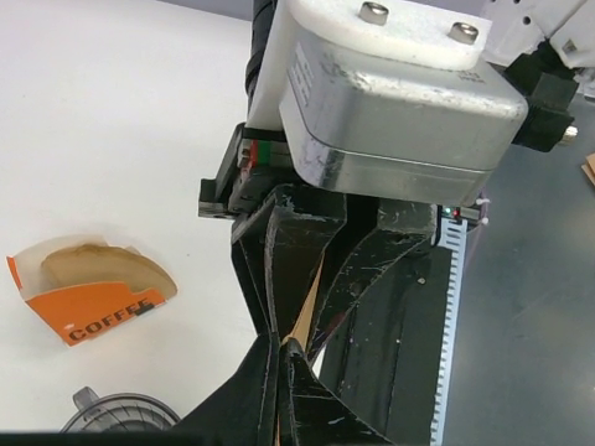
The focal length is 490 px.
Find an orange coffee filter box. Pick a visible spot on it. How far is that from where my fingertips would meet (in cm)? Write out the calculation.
Where the fingertips would meet: pixel (277, 350), depth ≈ 14.9 cm
Orange coffee filter box: pixel (87, 286), depth ≈ 49.7 cm
Ahead = object depth - fingertip depth = 49.7 - 14.9 = 34.8 cm
Right of the fingertips ≈ -19.3 cm
Down from the fingertips ≈ -2.1 cm
Total distance = √(ahead² + right² + down²) = √(34.8² + (-19.3)² + (-2.1)²) = 39.8 cm
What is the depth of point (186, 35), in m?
0.768
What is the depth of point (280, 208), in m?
0.146
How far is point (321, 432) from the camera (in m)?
0.077
